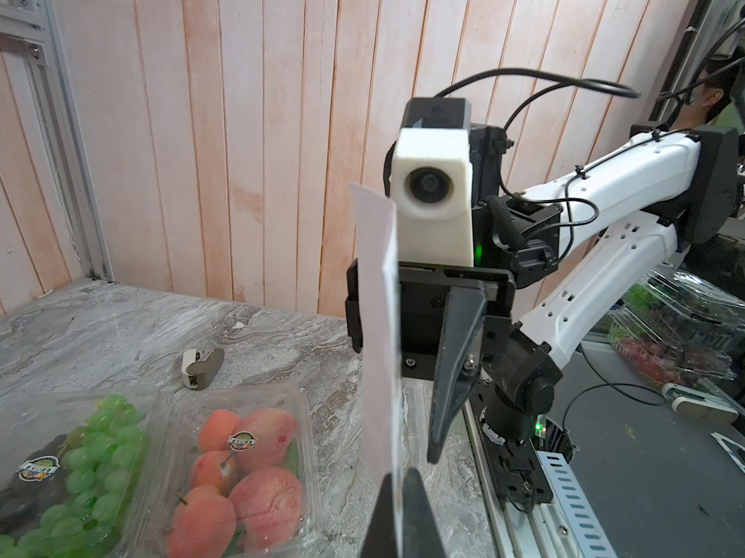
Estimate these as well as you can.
The distance from the fingertips to the stickered apple box at pixel column 233, row 514 is 24.2 cm.
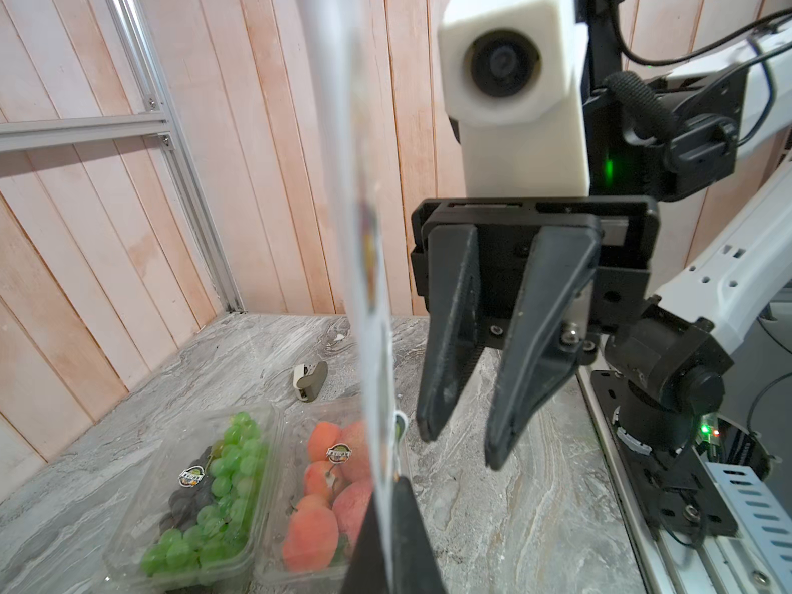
The distance from the fingertips to the label at pixel column 191, row 475 is 32.8 cm.
